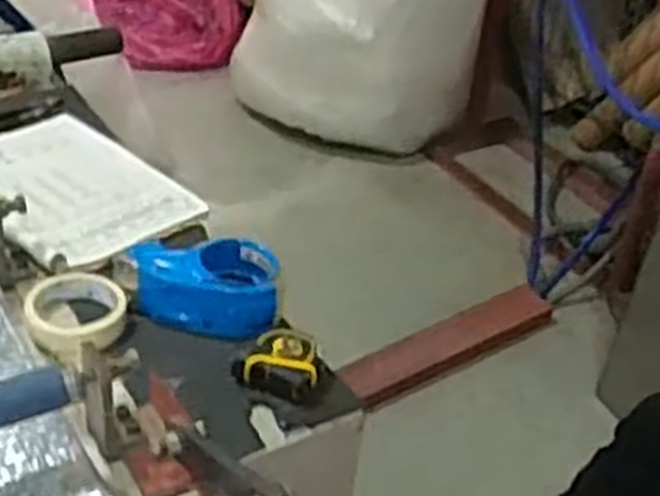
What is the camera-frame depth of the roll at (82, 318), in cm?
98.6
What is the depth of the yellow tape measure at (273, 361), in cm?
93.5
